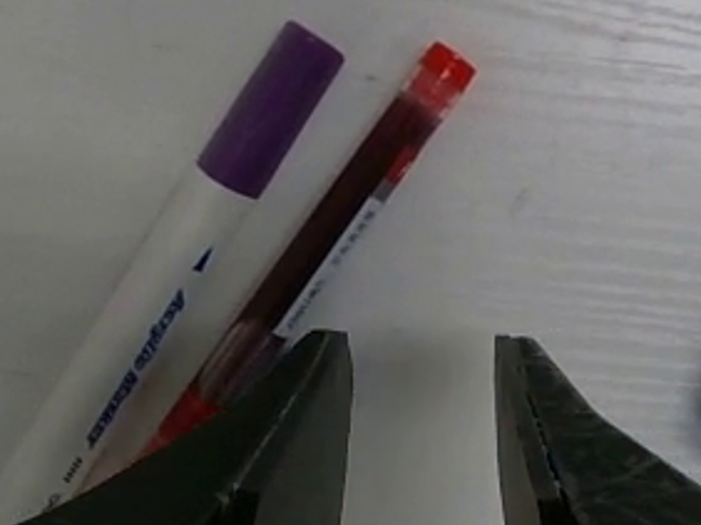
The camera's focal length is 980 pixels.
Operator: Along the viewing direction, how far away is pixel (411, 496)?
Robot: Depth: 0.181 metres.
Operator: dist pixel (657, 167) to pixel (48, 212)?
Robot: approx 0.110 metres
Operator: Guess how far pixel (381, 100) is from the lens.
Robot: I'd say 0.173 metres.
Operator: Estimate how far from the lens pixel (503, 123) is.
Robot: 0.172 metres, roughly.
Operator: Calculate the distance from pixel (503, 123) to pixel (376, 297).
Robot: approx 0.039 metres
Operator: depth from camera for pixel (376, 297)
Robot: It's about 0.177 metres away.
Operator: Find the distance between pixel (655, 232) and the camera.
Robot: 0.172 metres from the camera.
